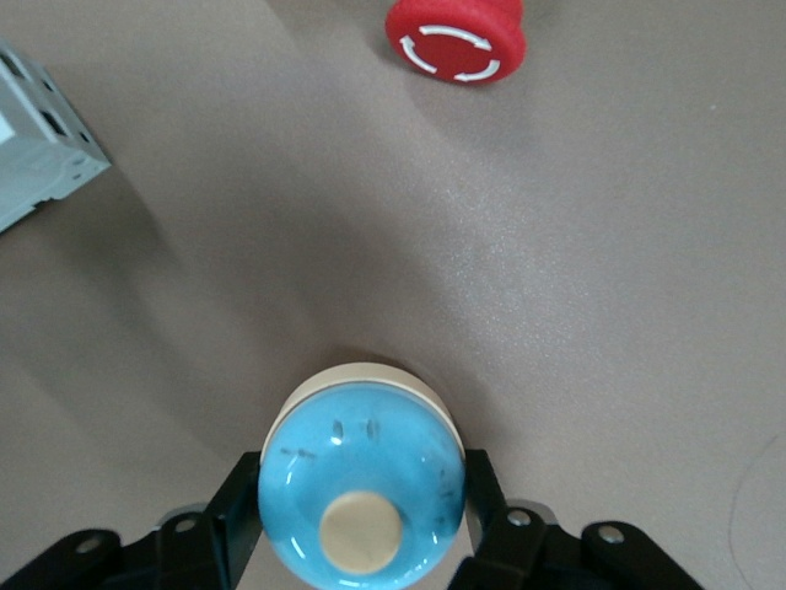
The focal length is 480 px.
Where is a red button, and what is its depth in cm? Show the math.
Pixel: (457, 41)
Endpoints: (389, 42), (526, 42)
Span in pixels = 526 − 389 = 137 px
Actual span ≈ 3.8 cm
Distance from the camera = focal length × actual span ÷ span in pixels = 480 × 3.8 ÷ 137 = 13.3 cm
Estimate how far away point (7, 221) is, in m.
0.144
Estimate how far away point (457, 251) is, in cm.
15.4
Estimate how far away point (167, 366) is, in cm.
15.7
